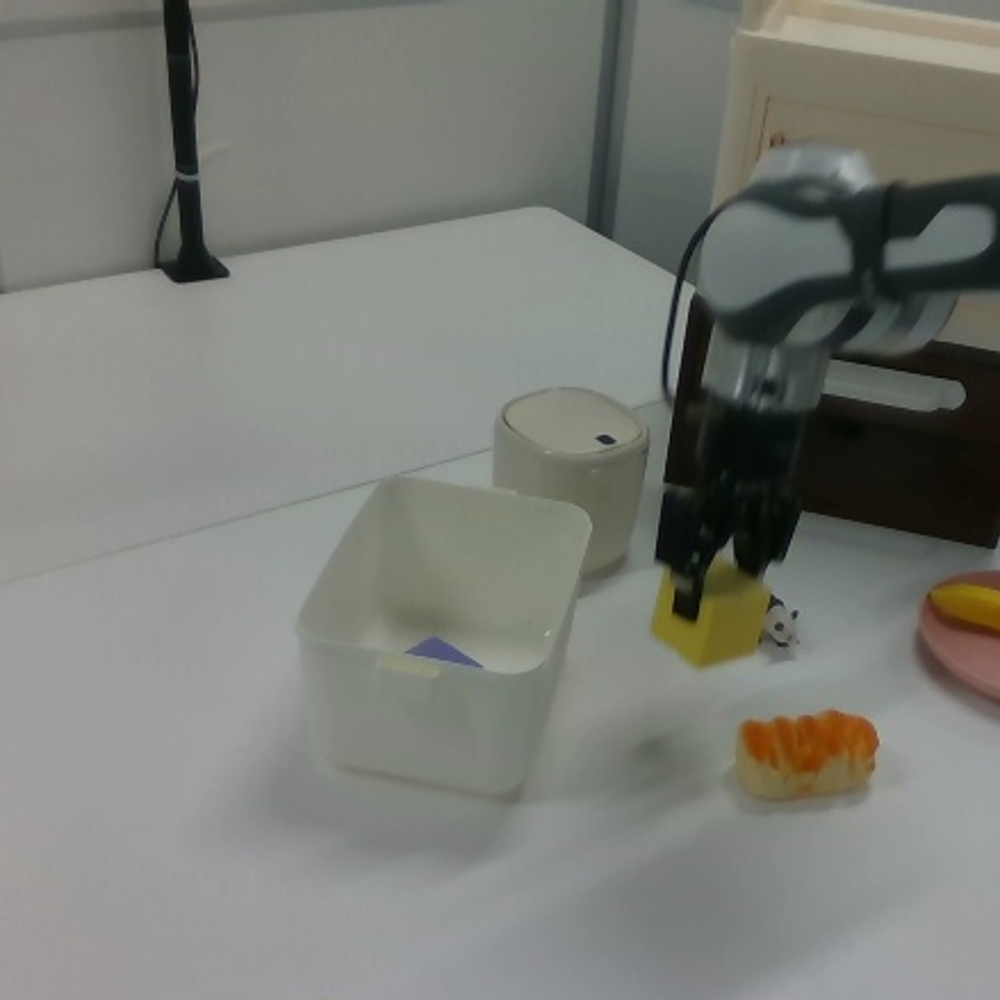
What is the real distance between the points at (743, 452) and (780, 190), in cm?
21.5
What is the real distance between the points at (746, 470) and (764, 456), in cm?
1.6
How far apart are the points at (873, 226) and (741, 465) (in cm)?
25.7
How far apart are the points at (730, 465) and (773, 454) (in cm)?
3.2
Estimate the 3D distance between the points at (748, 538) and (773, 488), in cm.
4.2
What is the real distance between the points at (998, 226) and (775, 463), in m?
0.310
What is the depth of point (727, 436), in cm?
100.0
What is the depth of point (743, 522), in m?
1.041
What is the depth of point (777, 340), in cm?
87.6
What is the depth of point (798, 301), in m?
0.828
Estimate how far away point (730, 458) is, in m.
1.001
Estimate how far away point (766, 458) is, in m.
0.999
